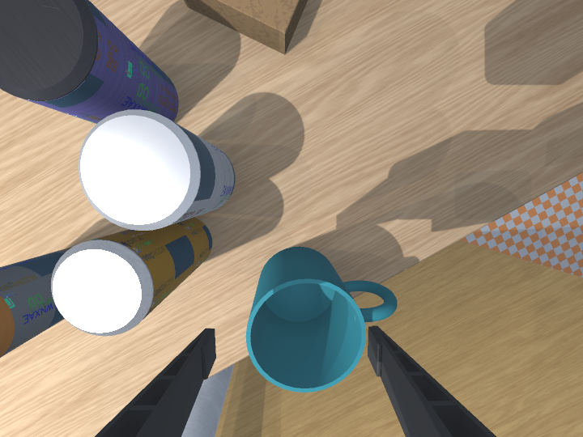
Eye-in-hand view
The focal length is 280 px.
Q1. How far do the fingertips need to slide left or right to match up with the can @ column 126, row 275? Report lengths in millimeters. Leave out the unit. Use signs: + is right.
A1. -85

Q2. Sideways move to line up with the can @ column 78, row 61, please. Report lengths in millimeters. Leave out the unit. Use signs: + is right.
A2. -109

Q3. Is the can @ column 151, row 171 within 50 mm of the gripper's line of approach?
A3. No.

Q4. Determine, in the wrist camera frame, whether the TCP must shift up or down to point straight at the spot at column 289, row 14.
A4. up

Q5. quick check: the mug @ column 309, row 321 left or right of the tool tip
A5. right

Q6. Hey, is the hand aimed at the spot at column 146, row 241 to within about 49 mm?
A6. No.

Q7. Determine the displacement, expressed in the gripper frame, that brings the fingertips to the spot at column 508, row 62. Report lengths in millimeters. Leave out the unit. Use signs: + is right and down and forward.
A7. 209, -190, 158

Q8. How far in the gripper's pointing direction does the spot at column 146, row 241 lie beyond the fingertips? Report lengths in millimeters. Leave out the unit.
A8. 37

